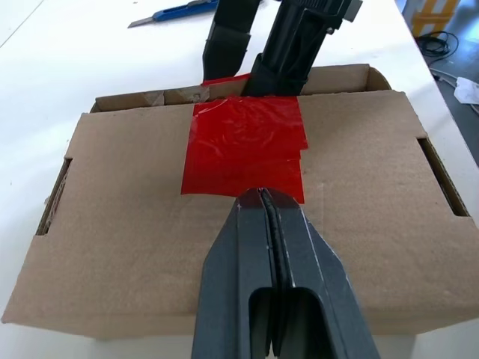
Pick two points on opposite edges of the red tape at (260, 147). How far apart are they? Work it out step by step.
Physical size ~ 4.6 cm
Endpoints: (189, 142), (299, 150)
Apparent size = sqrt((299 - 189)**2 + (150 - 142)**2) = 110 px
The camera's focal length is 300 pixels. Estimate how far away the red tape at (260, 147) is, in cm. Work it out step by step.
Distance from the camera = focal length * physical size / apparent size = 300 * 4.6 / 110 = 12.5 cm
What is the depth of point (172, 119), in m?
0.134
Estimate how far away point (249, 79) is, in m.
0.156
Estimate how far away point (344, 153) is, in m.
0.115
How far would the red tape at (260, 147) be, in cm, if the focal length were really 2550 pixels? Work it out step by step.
Distance from the camera = focal length * physical size / apparent size = 2550 * 4.6 / 110 = 106.6 cm
